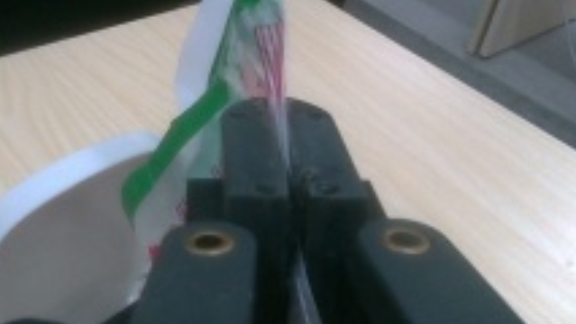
Query: Find the depth of the spot at pixel [125, 82].
(1) 72.8 centimeters
(2) 110.7 centimeters
(3) 31.5 centimeters
(4) 47.9 centimeters
Result: (4) 47.9 centimeters
Query: If I'm looking through this camera, how far away is the spot at pixel [520, 198]?
(1) 306.0 centimeters
(2) 161.7 centimeters
(3) 85.5 centimeters
(4) 45.2 centimeters
Result: (4) 45.2 centimeters
Query: what is distance of the spot at pixel [282, 303] to the camera
(1) 3.8 centimeters
(2) 5.6 centimeters
(3) 2.6 centimeters
(4) 8.2 centimeters
Result: (4) 8.2 centimeters
Query: Tell me the distance between the camera and the spot at pixel [517, 47].
(1) 121.9 centimeters
(2) 199.4 centimeters
(3) 45.6 centimeters
(4) 74.6 centimeters
Result: (2) 199.4 centimeters
Query: Give an estimate of the distance between the spot at pixel [125, 82] and the spot at pixel [520, 198].
(1) 31.7 centimeters
(2) 138.7 centimeters
(3) 15.2 centimeters
(4) 66.3 centimeters
Result: (1) 31.7 centimeters
